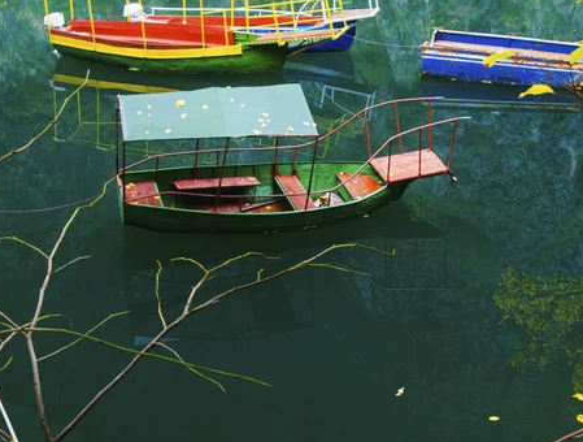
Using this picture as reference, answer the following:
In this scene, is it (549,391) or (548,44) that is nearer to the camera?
(549,391)

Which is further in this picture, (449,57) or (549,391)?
(449,57)

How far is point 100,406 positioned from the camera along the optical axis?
1021 cm

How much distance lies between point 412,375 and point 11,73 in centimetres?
1255

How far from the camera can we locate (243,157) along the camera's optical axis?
52.3ft

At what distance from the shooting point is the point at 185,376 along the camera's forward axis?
35.0ft

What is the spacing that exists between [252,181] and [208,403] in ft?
13.8

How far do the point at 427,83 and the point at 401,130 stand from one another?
3.08 meters

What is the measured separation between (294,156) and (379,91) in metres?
5.53

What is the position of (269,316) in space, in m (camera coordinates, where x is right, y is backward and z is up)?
(-0.30, -12.03, -1.29)

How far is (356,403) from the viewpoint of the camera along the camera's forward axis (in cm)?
1041

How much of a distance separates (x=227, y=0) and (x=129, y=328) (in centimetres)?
1492

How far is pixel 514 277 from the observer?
12.8 m

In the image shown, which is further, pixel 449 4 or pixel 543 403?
pixel 449 4

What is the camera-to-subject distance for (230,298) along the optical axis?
12.2 metres

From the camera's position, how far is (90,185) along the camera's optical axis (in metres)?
15.1

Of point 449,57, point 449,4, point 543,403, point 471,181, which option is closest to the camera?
point 543,403

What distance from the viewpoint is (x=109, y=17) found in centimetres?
2375

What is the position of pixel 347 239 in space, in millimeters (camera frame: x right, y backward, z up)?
(864, -13652, -291)

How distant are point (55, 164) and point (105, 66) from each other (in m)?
5.02

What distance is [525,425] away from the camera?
10091 millimetres

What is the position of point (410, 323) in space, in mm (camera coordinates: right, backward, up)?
(1618, -11958, -1380)

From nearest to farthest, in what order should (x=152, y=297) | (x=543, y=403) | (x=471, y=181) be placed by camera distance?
(x=543, y=403) < (x=152, y=297) < (x=471, y=181)
